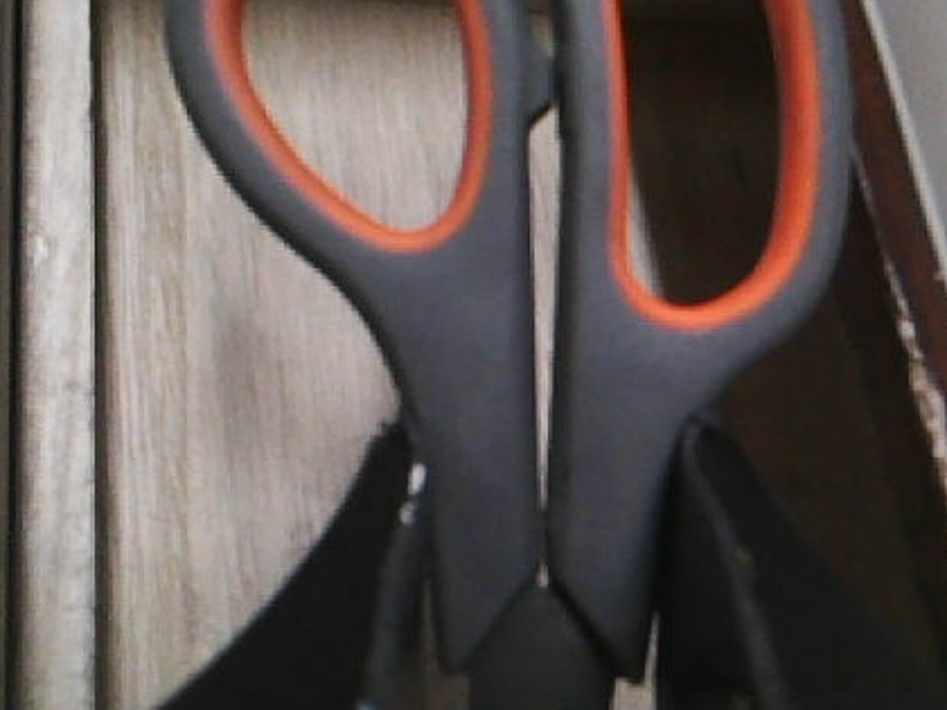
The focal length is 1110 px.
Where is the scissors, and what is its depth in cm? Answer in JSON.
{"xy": [526, 573], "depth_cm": 10.8}
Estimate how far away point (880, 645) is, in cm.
7.6
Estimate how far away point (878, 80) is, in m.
0.164
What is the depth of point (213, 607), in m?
0.181
